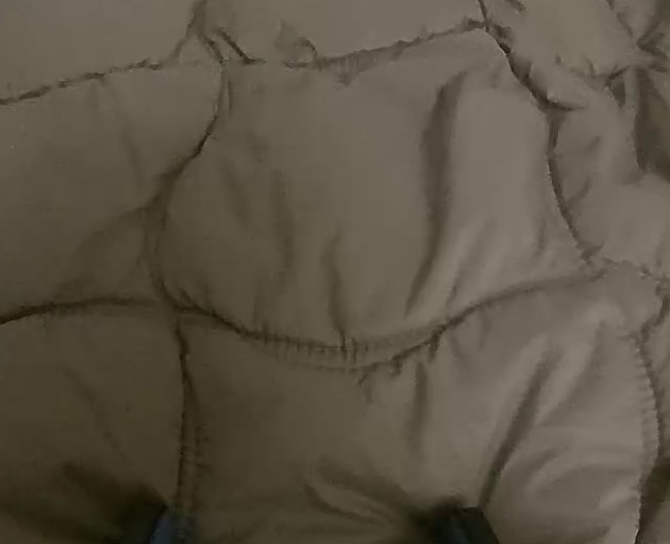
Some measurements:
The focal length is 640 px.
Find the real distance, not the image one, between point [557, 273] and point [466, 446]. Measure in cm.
4.4 centimetres.
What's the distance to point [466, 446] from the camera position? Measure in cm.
11.3 centimetres.
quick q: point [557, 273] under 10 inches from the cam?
Yes.
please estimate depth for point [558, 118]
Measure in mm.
166 millimetres.
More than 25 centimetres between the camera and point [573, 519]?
No.
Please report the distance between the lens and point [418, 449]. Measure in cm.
11.3 centimetres.
